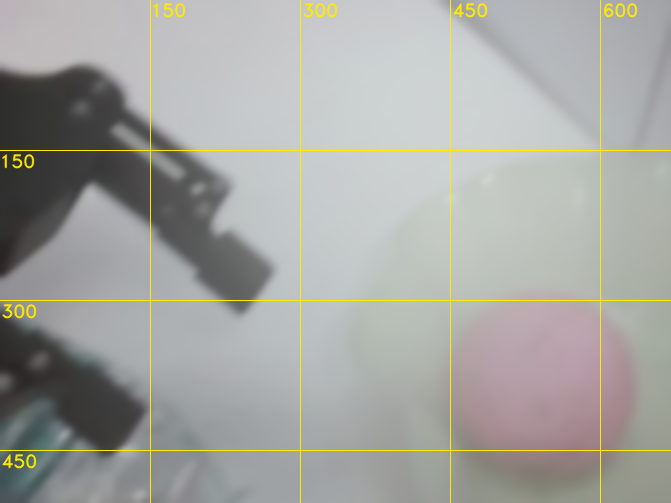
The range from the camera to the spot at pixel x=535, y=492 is 15.2 inches.
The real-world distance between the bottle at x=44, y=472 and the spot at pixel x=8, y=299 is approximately 5.2 inches.
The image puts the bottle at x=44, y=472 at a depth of 13.1 inches.
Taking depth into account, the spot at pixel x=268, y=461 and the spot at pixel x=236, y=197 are 5.8 inches apart.
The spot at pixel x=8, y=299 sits 17.7 inches from the camera.
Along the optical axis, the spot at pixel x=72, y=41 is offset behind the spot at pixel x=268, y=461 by 7.6 inches.
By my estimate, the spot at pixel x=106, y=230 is 19.0 inches from the camera.
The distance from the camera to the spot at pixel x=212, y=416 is 16.2 inches.
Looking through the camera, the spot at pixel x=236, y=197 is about 19.8 inches away.
